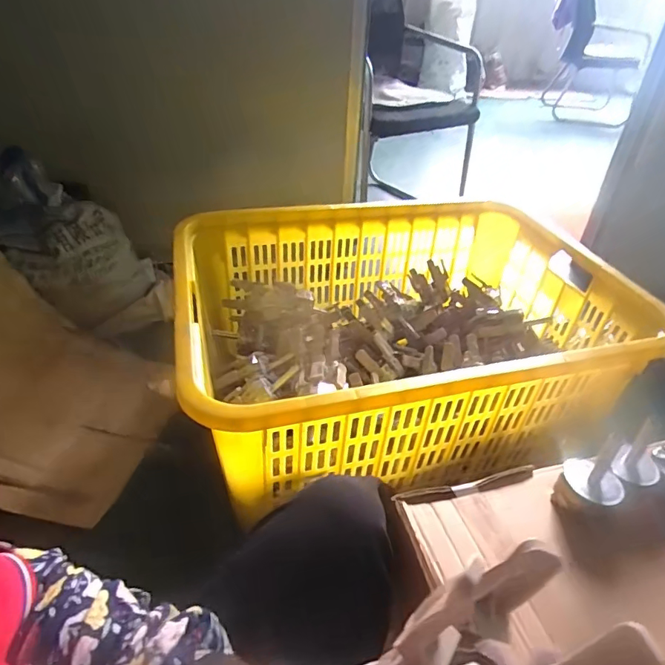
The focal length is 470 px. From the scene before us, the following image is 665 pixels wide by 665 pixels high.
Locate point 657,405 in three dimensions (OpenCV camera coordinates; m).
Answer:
(0.893, 0.199, 1.269)

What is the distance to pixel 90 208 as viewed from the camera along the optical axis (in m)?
1.165

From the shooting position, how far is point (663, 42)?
134.1cm

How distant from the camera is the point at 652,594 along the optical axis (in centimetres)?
44.4

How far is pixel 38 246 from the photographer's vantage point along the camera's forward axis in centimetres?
102.7

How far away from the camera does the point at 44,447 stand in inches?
37.31

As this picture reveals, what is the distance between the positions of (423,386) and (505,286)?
68.1cm

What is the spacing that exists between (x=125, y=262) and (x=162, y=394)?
1.220 ft

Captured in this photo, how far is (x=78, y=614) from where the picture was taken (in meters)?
0.303

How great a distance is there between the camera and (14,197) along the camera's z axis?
1084 mm

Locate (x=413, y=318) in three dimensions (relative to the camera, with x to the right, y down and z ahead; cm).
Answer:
(19.0, -3.3, 109.7)

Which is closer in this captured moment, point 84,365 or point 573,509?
point 573,509

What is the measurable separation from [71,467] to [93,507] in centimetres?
9.7

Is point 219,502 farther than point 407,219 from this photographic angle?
No

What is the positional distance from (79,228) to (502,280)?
3.335ft

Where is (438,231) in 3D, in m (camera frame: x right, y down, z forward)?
(0.263, -0.251, 1.153)

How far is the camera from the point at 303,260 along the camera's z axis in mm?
1092

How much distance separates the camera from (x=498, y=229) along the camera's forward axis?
1.161 metres

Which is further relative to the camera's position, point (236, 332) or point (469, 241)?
point (469, 241)

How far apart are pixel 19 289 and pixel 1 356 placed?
0.154 meters

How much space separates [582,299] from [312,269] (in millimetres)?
593

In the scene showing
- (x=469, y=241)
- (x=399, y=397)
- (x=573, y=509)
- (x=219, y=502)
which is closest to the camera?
(x=573, y=509)

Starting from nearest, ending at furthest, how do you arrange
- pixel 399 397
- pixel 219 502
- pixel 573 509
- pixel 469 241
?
1. pixel 573 509
2. pixel 399 397
3. pixel 219 502
4. pixel 469 241
